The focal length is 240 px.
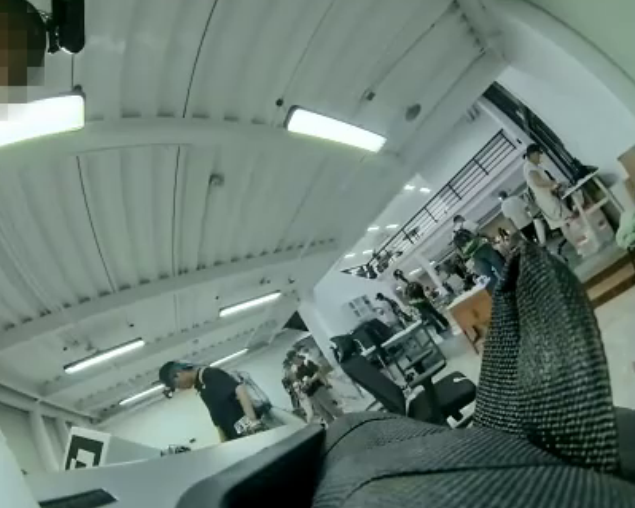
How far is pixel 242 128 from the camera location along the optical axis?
181.5 cm

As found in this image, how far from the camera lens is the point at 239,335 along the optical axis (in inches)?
195.86

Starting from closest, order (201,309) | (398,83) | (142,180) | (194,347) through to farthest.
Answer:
(142,180) → (398,83) → (201,309) → (194,347)

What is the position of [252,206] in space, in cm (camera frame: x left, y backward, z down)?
(72.9, -271.2, -54.6)

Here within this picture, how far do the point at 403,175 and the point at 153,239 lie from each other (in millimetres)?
3552

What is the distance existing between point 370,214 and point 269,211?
2.065 metres

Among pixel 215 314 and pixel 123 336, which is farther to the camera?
pixel 215 314

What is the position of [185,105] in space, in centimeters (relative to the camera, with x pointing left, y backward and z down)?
(90.4, -149.4, -105.0)

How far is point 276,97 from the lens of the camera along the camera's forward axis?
1828mm

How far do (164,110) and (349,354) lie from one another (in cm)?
210.6

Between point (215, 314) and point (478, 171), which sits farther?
point (478, 171)

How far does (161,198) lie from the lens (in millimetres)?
1937

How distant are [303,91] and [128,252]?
2.169 metres

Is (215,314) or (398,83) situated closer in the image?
(398,83)

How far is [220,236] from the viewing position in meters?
2.788

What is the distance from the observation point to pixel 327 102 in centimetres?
210.2

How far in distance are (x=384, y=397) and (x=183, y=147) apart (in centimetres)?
230.7

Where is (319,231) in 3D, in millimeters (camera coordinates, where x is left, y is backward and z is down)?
(-24, -4040, -373)

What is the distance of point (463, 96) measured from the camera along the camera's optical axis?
256.8cm

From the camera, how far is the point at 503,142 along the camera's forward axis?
603.6cm

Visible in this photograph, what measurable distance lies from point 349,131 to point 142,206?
73.63 inches

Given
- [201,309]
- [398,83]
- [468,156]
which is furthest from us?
[468,156]

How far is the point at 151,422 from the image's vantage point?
389.9 cm
